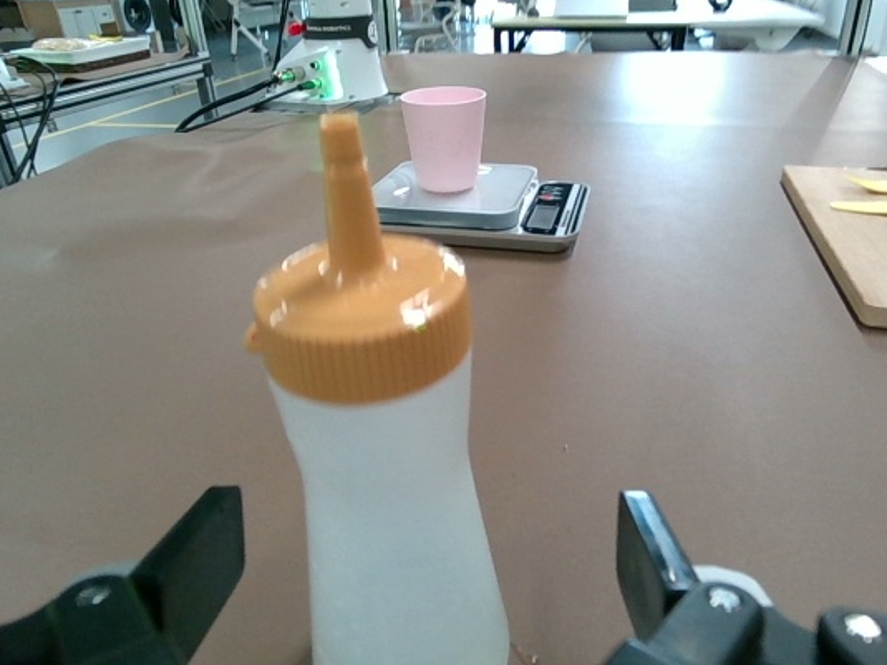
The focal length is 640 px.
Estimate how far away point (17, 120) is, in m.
1.39
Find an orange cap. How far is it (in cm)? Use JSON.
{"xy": [362, 317], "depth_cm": 13.9}
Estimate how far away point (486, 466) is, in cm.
31.9
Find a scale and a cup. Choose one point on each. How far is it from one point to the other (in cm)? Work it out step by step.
Scale: at (513, 209), depth ≈ 55.1 cm
Cup: at (443, 116), depth ≈ 54.2 cm
Offset across the image ≈ 9.8 cm
Depth offset = 55.1 - 54.2 = 0.9 cm
Straight-line distance = √(offset across the image² + depth offset²) = √(9.8² + 0.9²) = 9.8 cm
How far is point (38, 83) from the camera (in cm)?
148.6
